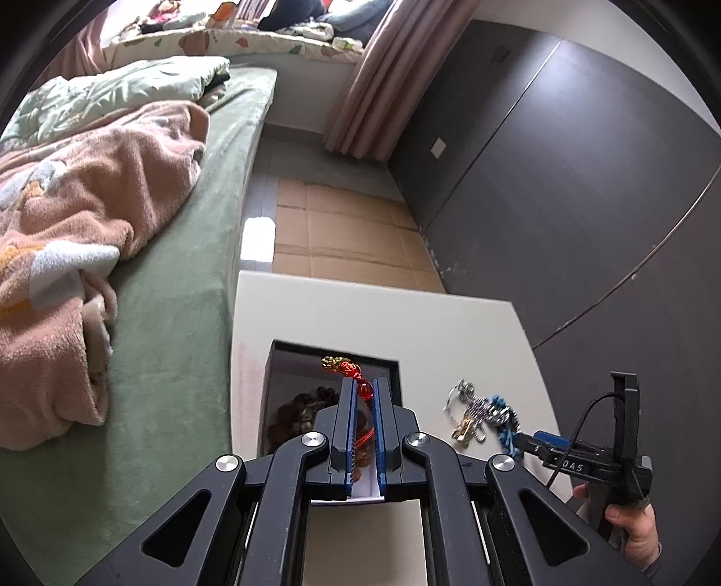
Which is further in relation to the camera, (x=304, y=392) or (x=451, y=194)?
(x=451, y=194)

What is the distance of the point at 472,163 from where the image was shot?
957mm

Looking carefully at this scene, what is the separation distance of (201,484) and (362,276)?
95.2 centimetres

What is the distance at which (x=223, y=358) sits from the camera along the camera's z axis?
23.3 cm

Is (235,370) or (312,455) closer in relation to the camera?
(312,455)

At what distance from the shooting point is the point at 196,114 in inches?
13.45

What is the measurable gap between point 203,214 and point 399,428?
1.164 ft

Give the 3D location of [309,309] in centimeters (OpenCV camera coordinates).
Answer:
(-5.6, -0.4, 29.0)

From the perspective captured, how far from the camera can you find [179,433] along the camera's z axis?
0.570 feet

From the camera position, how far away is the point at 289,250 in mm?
928

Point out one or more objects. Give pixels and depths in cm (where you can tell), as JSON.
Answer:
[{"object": "red bead bracelet", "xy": [356, 377]}, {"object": "open black box", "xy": [271, 383], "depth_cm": 19.5}]

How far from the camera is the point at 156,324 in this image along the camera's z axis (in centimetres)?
21.0

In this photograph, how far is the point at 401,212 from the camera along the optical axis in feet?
4.406

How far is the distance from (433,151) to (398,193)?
33.7cm

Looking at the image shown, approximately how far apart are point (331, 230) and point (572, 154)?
93.0 centimetres

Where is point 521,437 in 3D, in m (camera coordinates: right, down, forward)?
(0.175, 0.137, 0.248)

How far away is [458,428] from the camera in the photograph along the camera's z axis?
0.914 feet
